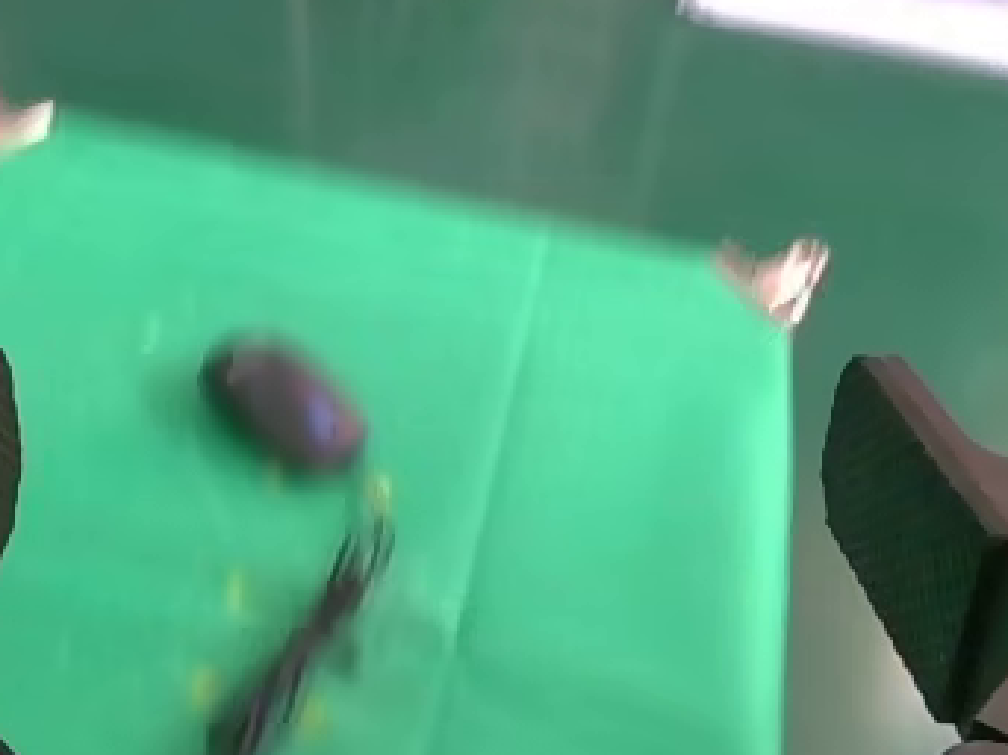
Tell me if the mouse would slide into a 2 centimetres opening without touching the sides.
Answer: No.
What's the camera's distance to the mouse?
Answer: The mouse lies at roughly 68.9 centimetres from the camera.
